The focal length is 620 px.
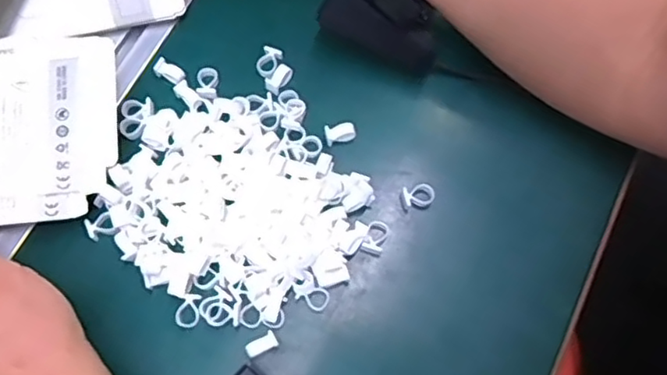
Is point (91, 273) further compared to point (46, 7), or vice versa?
point (46, 7)

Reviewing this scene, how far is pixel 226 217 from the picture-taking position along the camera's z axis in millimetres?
343

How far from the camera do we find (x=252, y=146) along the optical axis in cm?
36.0

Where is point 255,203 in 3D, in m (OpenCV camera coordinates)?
(-0.044, 0.009, 0.345)

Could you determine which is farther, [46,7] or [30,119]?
[46,7]

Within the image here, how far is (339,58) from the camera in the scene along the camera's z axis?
1.267 ft

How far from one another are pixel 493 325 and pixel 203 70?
9.03 inches

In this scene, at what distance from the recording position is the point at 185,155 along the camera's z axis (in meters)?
0.355

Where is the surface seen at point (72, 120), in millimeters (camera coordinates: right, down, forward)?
(-146, -38, 343)

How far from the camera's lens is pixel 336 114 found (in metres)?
0.376

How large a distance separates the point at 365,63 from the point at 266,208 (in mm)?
114

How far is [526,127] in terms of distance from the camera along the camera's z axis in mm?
379

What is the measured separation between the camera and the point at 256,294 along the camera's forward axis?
0.334 metres

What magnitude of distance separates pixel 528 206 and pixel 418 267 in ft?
0.254

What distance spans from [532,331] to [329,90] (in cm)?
18.3

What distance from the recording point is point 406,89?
0.387 metres

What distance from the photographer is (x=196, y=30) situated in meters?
0.391

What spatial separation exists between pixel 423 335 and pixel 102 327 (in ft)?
0.580

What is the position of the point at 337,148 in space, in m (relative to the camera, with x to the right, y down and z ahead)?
(0.002, -0.024, 0.373)

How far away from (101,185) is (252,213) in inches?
3.38

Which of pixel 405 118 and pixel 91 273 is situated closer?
pixel 91 273
